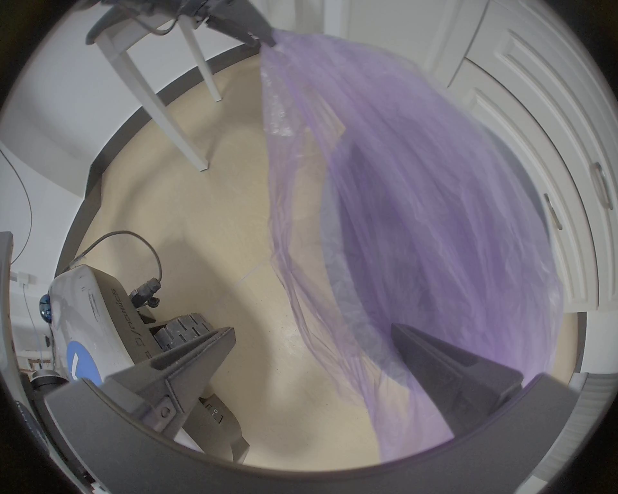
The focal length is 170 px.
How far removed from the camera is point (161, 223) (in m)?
0.35

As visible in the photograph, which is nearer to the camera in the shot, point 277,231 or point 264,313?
point 264,313

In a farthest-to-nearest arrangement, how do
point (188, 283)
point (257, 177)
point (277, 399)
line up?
point (257, 177) → point (188, 283) → point (277, 399)

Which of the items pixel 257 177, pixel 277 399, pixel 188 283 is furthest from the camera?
pixel 257 177

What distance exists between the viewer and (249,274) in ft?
1.04

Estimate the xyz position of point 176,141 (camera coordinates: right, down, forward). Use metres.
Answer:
(-0.291, -0.231, 0.268)

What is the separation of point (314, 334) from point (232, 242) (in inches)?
9.75

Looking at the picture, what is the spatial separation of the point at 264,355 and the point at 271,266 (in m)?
0.17

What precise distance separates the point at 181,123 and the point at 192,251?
21.93 inches

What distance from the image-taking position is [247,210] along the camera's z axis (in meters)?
0.35

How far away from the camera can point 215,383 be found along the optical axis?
26.4cm

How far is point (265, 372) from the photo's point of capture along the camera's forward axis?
0.887 feet

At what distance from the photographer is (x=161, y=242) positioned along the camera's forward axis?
1.120ft

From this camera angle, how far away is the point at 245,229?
339mm

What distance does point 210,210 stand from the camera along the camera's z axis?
354 mm

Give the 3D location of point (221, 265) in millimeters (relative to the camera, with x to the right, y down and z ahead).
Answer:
(-181, 37, 323)

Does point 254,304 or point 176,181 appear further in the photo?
point 176,181

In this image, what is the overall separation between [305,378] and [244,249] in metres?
0.28

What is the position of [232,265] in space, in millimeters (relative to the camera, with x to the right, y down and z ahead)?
(-156, 38, 322)

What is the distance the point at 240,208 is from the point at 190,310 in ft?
0.82

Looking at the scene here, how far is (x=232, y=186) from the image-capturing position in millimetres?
366

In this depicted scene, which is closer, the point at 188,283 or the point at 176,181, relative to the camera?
the point at 188,283

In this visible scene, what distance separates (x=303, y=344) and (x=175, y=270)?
0.33m
